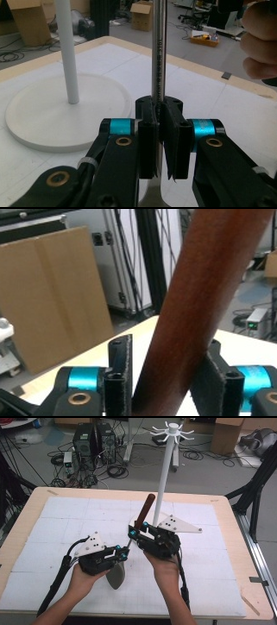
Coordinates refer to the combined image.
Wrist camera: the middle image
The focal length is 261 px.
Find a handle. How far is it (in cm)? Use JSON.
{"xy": [204, 294], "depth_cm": 7.4}
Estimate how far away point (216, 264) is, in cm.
7.0
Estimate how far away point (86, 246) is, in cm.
189.7
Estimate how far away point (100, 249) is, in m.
2.266
